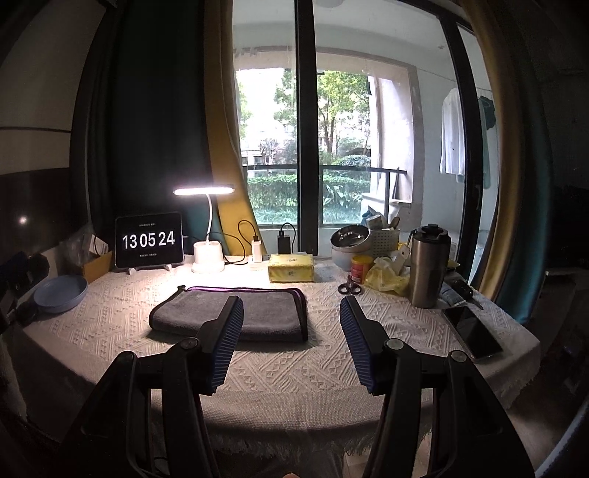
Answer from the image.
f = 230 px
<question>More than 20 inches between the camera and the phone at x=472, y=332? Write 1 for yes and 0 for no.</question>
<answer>0</answer>
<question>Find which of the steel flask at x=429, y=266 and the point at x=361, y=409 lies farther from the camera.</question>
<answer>steel flask at x=429, y=266</answer>
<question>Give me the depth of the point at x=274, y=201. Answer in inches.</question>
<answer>90.3</answer>
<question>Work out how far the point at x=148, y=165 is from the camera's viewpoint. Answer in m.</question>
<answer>0.639</answer>
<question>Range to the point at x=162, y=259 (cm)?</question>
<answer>65.4</answer>
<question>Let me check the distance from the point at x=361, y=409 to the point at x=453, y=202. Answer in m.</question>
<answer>2.730</answer>
